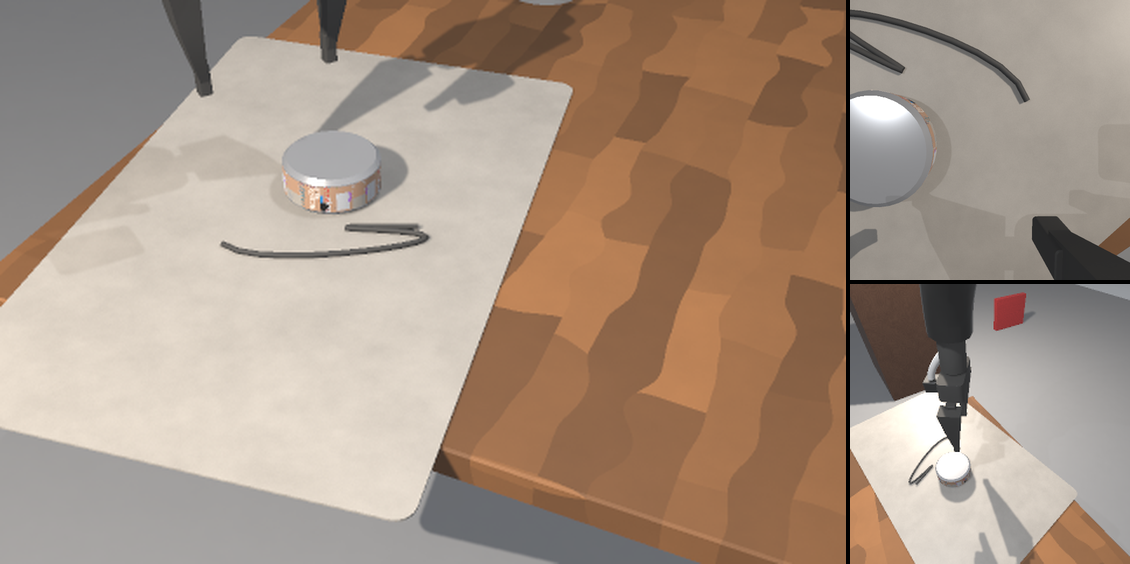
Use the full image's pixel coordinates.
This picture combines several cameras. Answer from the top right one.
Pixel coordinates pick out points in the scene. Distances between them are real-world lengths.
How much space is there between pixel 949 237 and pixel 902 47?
0.164 metres

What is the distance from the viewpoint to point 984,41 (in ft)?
0.667

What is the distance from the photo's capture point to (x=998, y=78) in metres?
0.208

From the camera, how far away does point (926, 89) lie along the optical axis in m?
0.203

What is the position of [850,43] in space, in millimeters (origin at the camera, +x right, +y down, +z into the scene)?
(-110, -76, 189)

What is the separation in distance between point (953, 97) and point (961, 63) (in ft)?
0.091

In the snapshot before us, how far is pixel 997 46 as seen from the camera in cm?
20.5

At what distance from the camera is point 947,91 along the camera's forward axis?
20.5 centimetres

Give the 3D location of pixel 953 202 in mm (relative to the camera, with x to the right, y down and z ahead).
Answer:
(-32, 53, 216)

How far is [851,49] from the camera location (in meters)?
0.191

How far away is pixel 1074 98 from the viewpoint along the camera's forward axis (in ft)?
0.707

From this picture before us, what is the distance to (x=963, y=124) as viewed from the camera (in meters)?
0.209

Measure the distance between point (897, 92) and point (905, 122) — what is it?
4.4cm
